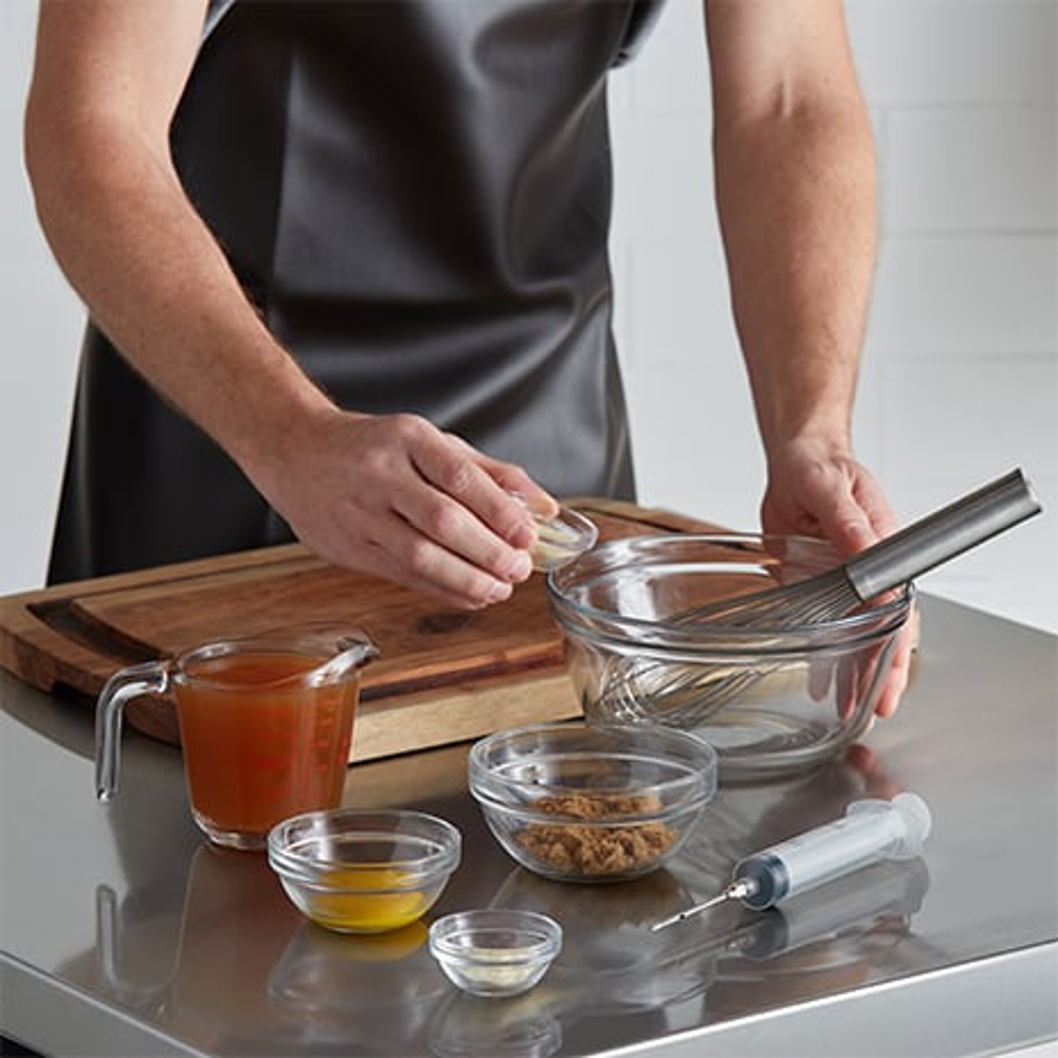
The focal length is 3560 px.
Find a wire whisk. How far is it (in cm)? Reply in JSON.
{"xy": [811, 608], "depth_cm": 195.0}
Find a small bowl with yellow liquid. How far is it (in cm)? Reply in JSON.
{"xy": [365, 865], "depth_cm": 171.9}
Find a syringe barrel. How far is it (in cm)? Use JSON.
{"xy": [836, 849], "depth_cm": 179.7}
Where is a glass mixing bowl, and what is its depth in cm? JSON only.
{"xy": [713, 658], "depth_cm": 187.6}
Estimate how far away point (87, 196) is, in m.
2.173
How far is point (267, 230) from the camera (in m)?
2.497
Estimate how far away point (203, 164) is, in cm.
252.0
